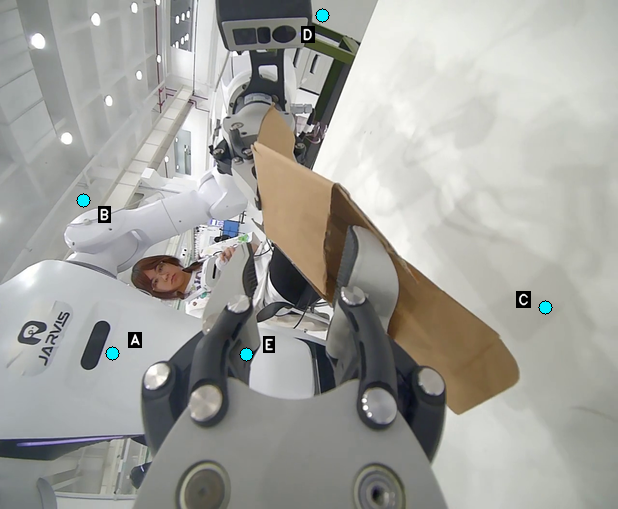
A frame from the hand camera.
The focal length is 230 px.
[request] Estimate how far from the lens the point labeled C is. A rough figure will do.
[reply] 15 cm
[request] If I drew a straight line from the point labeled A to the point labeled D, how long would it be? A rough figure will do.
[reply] 174 cm
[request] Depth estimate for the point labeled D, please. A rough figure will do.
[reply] 122 cm
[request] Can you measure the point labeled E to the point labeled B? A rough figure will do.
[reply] 576 cm
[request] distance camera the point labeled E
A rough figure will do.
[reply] 8 cm
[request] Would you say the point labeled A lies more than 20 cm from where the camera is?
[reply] Yes
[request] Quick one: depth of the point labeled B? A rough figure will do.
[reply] 406 cm
